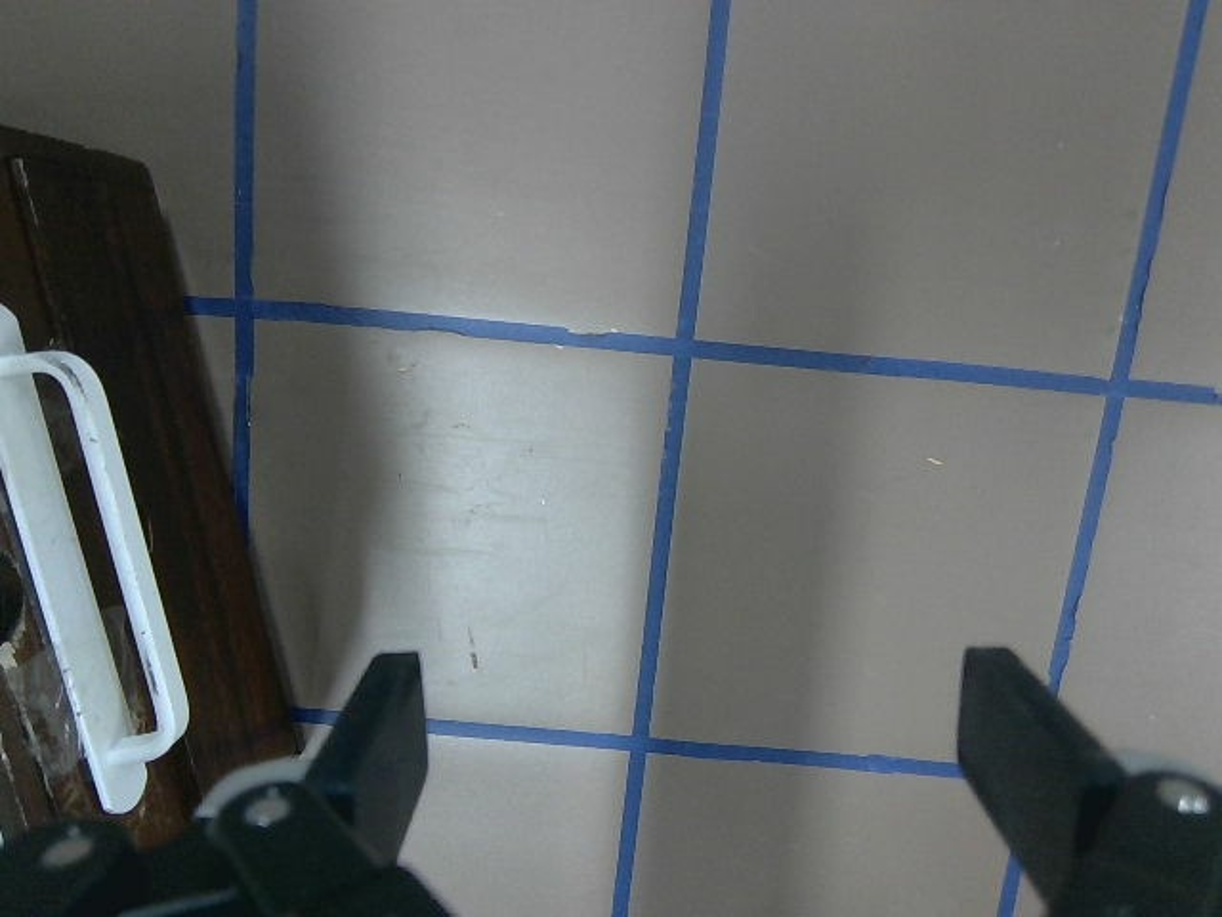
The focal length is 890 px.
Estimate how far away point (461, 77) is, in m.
0.45
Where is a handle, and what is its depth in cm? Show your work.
Position in the image: (117, 755)
Edge pixels: (30, 353), (148, 760)
Apparent size = √((148 - 30)² + (760 - 353)²) = 424 px
True size ≈ 16.1 cm
Distance = focal length · true size / apparent size = 890 · 16.1 / 424 = 33.8 cm
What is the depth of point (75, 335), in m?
0.37
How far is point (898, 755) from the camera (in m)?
0.53
